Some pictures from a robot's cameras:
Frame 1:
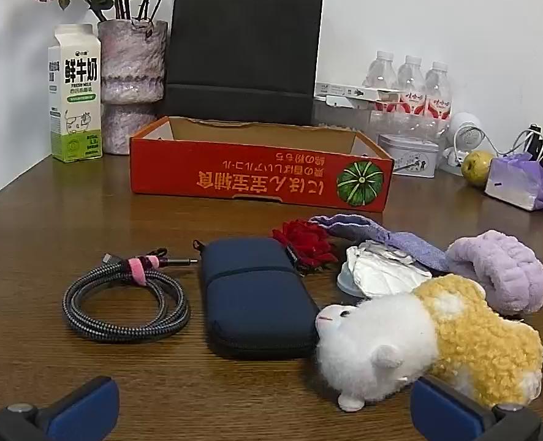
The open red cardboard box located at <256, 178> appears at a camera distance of 55.6 cm.
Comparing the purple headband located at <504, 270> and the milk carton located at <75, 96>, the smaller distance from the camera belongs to the purple headband.
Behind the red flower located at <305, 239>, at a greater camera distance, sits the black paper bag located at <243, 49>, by 35.2 cm.
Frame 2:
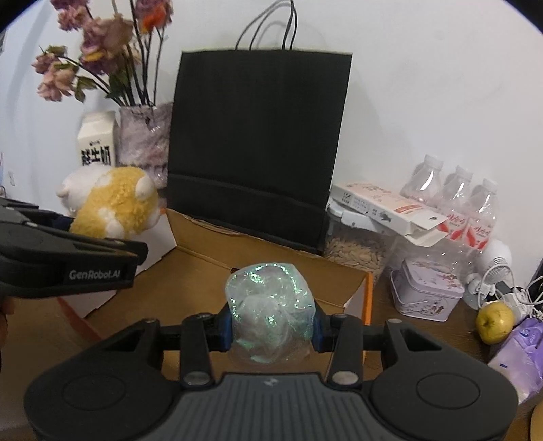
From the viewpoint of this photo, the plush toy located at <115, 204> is 16.2 cm away.
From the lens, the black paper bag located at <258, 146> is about 31.2 cm away.
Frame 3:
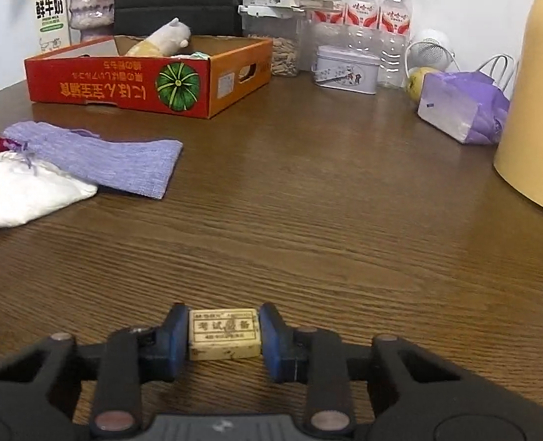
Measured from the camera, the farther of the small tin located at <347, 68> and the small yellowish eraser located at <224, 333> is the small tin.
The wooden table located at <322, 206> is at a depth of 26.6 cm.
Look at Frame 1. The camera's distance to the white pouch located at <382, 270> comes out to 34.9 cm.
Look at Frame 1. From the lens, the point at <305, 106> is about 77.4 cm away.
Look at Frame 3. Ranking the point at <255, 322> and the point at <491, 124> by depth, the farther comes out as the point at <491, 124>.
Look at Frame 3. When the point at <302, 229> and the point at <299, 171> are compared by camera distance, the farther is the point at <299, 171>.
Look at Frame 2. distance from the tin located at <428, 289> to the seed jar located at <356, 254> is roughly 12.0 cm
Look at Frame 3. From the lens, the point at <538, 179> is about 29.6 cm away.
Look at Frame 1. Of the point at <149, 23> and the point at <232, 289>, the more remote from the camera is the point at <149, 23>.
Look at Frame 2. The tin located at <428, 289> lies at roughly 30.7 cm from the camera.
